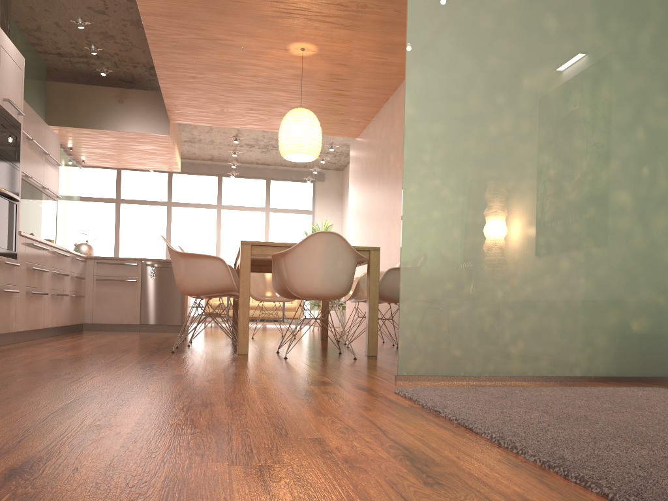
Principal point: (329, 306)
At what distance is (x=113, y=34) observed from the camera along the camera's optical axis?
6541 mm

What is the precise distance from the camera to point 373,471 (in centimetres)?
121

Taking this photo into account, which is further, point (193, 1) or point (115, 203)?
point (115, 203)

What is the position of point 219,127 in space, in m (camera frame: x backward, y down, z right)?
(-9.84, -3.06, -1.88)

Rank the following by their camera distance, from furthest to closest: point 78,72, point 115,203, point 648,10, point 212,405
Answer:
point 115,203, point 78,72, point 648,10, point 212,405

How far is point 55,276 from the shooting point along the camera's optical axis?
18.4 feet

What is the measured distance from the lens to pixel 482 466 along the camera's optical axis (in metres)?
1.28

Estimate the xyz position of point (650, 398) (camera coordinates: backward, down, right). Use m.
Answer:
(-2.27, 0.36, 1.26)

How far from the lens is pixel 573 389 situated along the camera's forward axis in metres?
2.52

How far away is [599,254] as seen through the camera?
118 inches

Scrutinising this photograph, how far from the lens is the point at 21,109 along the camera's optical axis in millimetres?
4554

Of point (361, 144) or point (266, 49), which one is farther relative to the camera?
point (361, 144)

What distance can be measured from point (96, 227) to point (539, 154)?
10.6 meters

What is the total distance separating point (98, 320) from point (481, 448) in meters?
6.30

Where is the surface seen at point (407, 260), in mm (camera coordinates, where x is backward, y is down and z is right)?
(-2812, -224, 379)

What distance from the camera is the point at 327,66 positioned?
229 inches

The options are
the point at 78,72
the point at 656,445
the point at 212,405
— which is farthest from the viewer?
the point at 78,72

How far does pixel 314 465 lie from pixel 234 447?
238 millimetres

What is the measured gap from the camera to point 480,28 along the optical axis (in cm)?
288

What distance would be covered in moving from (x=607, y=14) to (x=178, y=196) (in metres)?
10.2

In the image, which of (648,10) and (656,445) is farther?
(648,10)

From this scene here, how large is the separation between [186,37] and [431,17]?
10.5 ft

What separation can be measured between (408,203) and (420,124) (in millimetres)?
391
